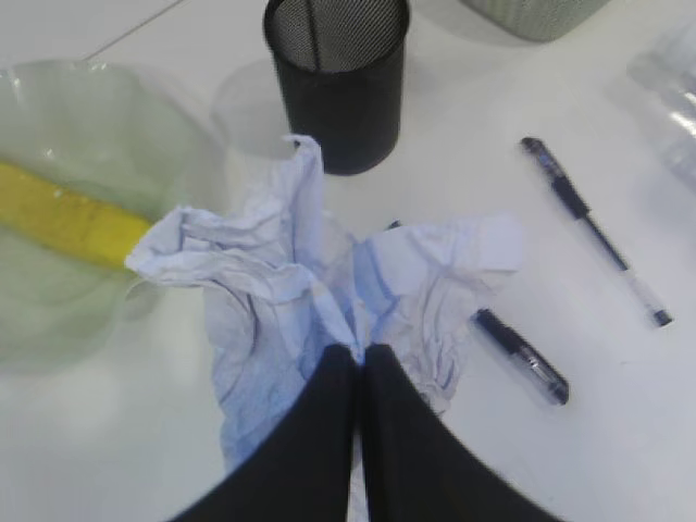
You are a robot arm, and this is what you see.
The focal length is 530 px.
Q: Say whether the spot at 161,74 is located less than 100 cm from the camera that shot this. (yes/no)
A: Yes.
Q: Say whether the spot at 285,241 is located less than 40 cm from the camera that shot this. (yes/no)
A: Yes.
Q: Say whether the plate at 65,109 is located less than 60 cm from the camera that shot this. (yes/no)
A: Yes.
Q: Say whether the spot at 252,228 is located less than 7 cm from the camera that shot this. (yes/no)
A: No.
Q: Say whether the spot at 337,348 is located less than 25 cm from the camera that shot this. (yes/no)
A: Yes.
